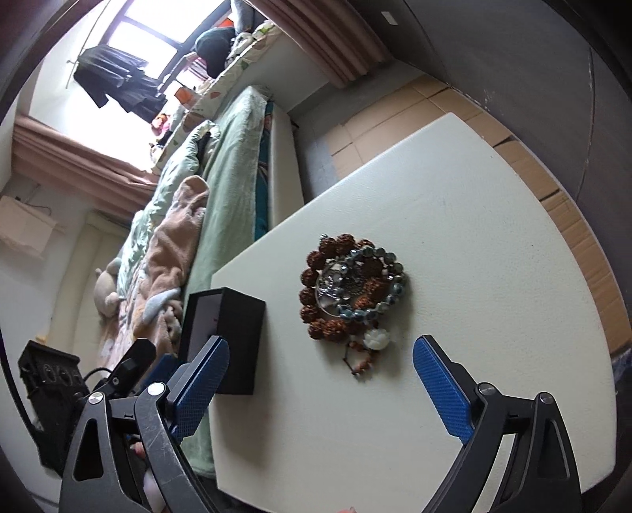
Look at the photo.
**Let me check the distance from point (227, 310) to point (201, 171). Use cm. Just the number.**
75.7

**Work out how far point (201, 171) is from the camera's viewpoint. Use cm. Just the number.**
77.6

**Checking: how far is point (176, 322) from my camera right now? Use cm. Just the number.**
41.7

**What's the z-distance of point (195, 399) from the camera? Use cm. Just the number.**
7.3

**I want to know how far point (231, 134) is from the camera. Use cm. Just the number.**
77.3

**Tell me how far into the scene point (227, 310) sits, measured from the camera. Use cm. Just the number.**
24.3

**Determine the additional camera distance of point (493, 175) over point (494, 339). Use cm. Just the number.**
2.8

